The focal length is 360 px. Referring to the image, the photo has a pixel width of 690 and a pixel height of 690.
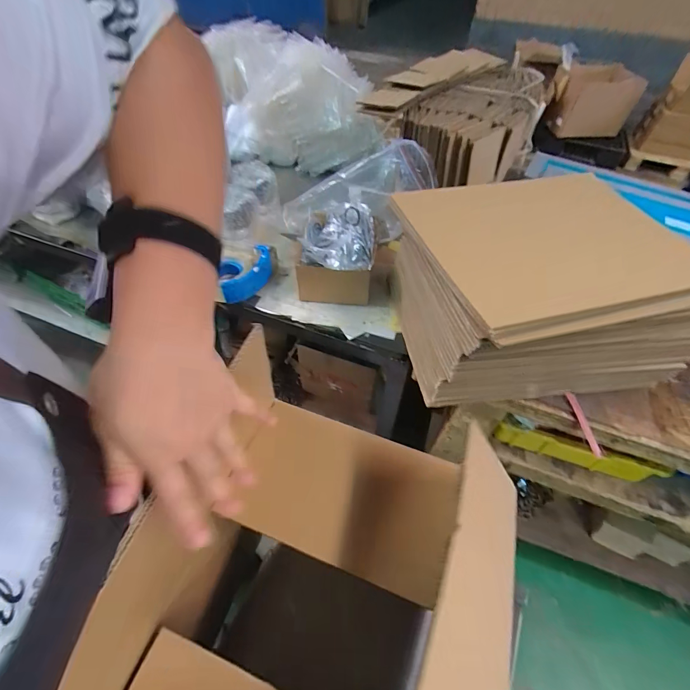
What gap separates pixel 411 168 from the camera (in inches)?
30.32

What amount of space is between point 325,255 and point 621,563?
1.127 metres

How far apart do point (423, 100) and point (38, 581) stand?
3.455ft

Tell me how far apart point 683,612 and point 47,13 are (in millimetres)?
1714

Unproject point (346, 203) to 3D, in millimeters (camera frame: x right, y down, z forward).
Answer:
(4, -303, 777)

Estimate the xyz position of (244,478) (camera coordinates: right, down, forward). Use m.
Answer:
(-0.085, 0.112, 0.305)

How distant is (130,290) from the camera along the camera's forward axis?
20.5cm

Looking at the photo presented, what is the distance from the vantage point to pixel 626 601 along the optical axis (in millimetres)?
1063

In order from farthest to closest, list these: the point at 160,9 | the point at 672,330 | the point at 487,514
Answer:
1. the point at 672,330
2. the point at 487,514
3. the point at 160,9

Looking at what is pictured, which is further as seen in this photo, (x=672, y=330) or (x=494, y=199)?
(x=494, y=199)

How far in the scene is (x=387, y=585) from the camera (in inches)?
14.52

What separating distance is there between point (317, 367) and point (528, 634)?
0.893 meters

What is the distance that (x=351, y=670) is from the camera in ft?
1.784

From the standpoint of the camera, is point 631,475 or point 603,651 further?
point 603,651

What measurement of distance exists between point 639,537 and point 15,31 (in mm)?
1356

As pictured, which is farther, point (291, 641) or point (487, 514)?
point (291, 641)

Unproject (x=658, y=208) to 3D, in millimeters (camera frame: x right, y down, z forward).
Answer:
(688, -300, 794)

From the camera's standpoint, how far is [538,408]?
625 mm

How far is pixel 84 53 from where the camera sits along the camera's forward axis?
190 mm

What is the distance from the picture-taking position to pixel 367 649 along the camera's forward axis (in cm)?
56.2

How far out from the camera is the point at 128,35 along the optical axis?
20.2 centimetres

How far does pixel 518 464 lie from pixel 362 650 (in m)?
0.460

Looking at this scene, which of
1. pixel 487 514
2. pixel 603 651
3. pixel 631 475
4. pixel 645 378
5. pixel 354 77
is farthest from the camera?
pixel 354 77
